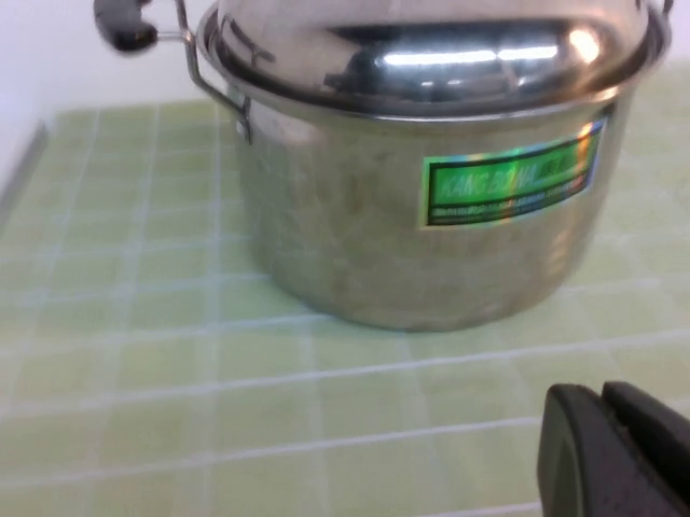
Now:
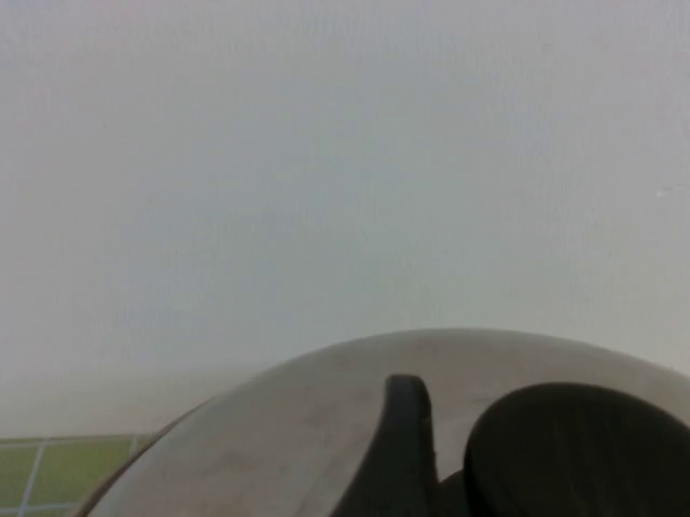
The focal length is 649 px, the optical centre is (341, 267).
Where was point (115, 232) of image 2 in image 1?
out of view
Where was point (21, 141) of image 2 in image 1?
out of view
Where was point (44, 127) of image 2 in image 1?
out of view
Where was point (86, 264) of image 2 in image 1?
out of view
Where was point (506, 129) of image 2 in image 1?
out of view
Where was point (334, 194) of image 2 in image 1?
out of view
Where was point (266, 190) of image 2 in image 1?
out of view
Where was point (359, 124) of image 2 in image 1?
out of view
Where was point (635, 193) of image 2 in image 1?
out of view
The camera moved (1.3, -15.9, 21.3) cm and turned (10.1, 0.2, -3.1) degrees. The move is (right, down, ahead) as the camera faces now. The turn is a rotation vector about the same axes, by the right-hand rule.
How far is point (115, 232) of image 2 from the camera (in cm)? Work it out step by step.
In image 1: out of view, so can't triangulate
Depth by eye ≈ 30.2 cm
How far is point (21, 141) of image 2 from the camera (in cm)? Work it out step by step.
In image 1: out of view, so can't triangulate
Depth by eye ≈ 27.9 cm
